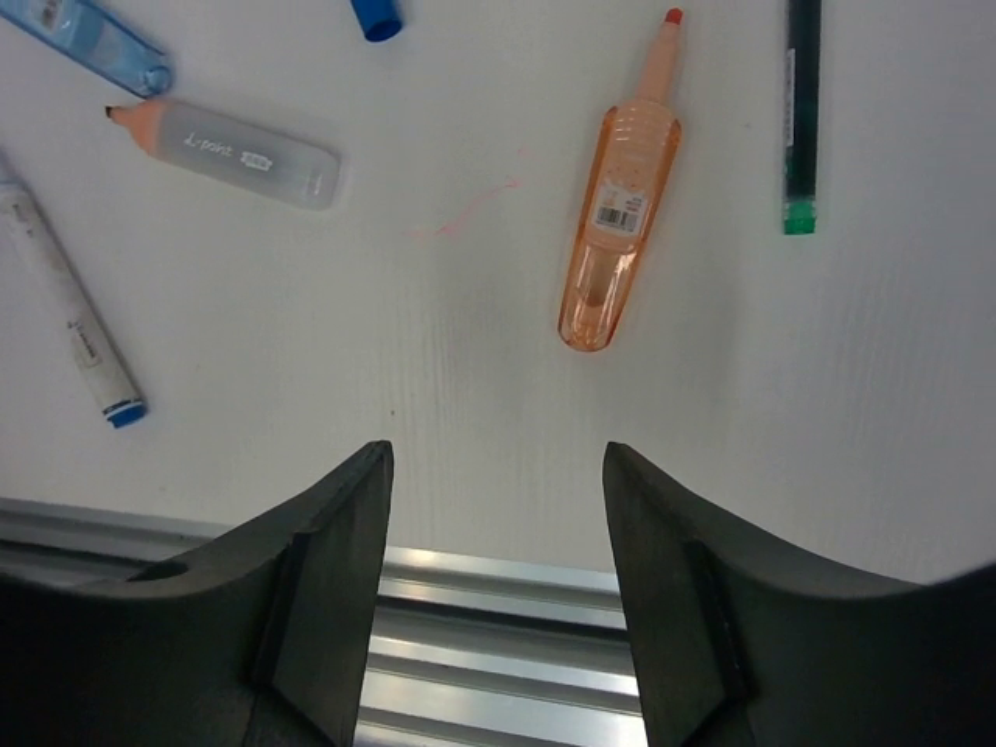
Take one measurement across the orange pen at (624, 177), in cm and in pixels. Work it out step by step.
Physical size ~ 2.7 cm
Edges: (590, 166), (664, 191)
Apparent size = sqrt((664 - 590)**2 + (191 - 166)**2) = 78 px
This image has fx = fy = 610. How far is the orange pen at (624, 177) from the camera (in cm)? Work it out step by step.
Distance from the camera = focal length * physical size / apparent size = 610 * 2.7 / 78 = 21.1 cm
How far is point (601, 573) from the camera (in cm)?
24.7
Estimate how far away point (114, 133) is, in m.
0.256
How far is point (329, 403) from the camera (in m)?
0.258
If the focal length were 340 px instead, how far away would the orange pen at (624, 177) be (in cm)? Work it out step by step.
Distance from the camera = focal length * physical size / apparent size = 340 * 2.7 / 78 = 11.8 cm
